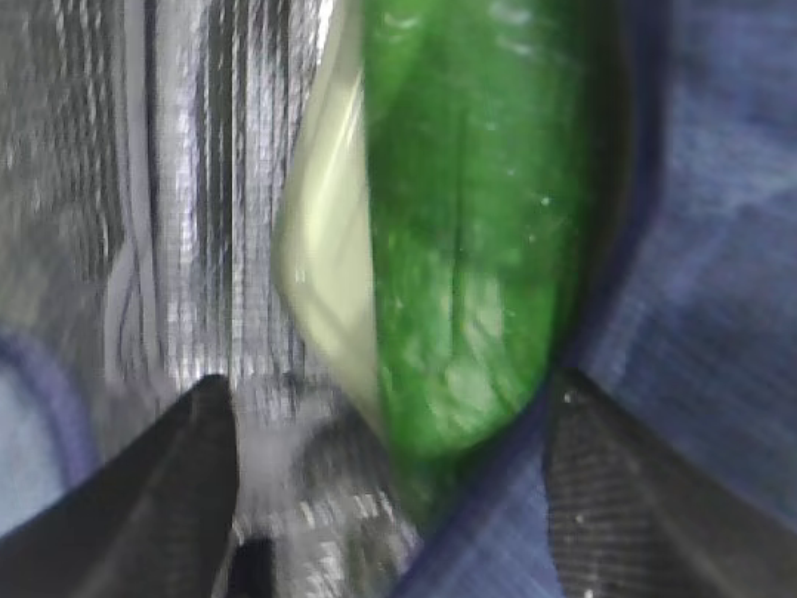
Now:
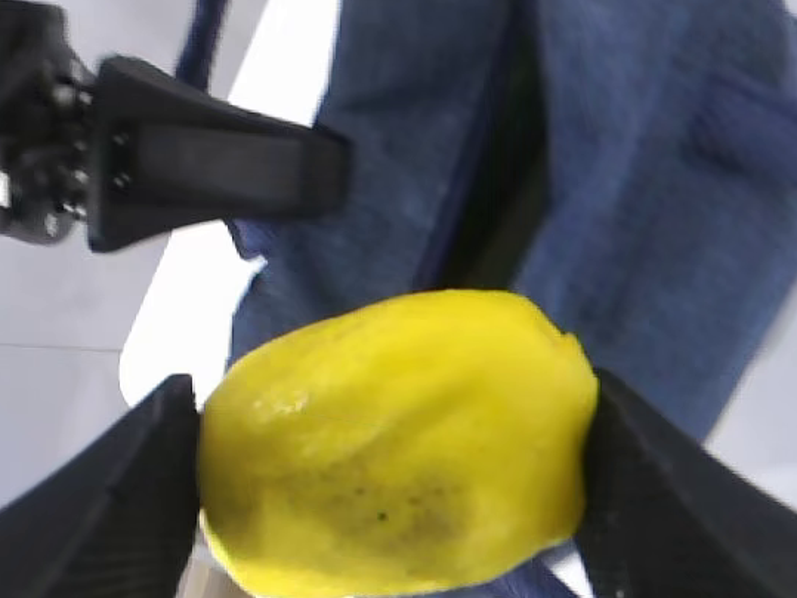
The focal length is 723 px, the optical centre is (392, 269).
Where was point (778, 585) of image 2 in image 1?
on the gripper
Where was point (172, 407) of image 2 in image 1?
on the gripper
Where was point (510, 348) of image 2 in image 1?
out of view
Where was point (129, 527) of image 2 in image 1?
on the gripper
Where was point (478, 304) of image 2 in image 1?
out of view
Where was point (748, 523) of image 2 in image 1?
on the gripper
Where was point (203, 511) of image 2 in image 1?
on the gripper
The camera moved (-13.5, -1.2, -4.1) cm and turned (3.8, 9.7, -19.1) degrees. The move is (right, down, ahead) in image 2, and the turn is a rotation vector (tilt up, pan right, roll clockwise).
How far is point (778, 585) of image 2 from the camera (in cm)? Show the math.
In image 1: it moves with the camera, so can't triangulate
Depth by eye ~ 6.4 cm
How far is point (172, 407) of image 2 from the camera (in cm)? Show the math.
In image 1: it moves with the camera, so can't triangulate
Depth by eye ~ 10.2 cm
